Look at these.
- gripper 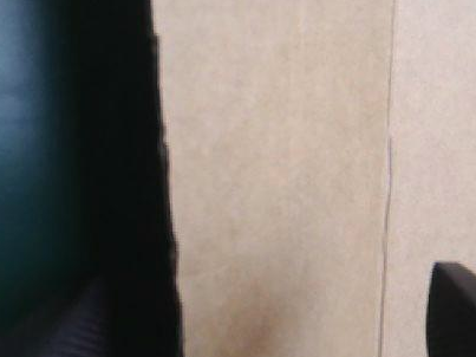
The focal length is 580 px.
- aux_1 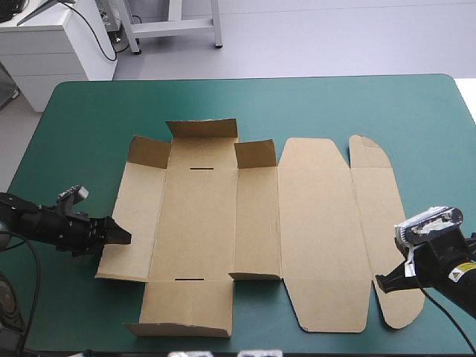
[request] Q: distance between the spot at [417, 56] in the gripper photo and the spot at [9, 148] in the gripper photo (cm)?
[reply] about 12.4 cm
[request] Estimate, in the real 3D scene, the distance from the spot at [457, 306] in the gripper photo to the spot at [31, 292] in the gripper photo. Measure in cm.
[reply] about 8.7 cm
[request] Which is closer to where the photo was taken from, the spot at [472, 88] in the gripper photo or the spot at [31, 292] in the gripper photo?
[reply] the spot at [31, 292] in the gripper photo
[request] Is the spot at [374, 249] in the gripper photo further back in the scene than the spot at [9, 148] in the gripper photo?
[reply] yes
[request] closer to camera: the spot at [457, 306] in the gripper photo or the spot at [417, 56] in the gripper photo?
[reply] the spot at [457, 306] in the gripper photo
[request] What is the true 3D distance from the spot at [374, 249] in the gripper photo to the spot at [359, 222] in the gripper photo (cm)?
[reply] about 1.5 cm
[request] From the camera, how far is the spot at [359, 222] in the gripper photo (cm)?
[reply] about 17.8 cm
